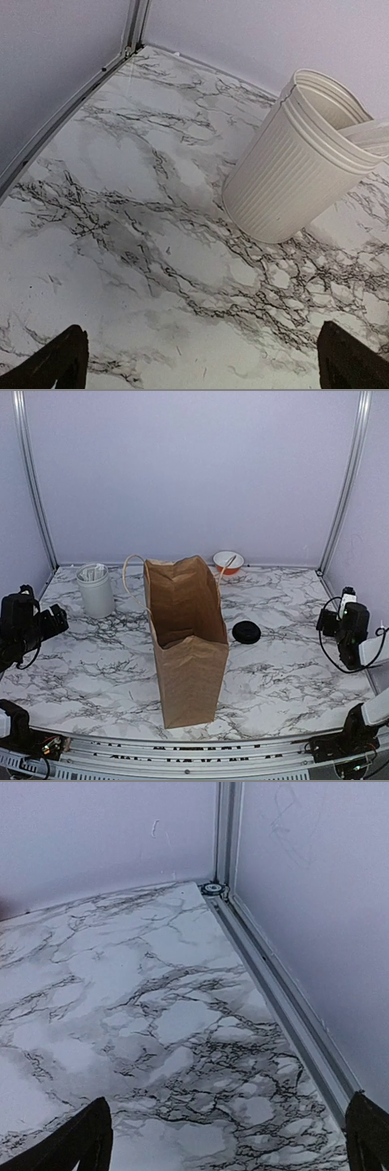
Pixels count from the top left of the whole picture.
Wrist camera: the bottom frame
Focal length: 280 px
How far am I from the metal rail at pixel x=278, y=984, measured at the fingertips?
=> Roughly 8.3 in
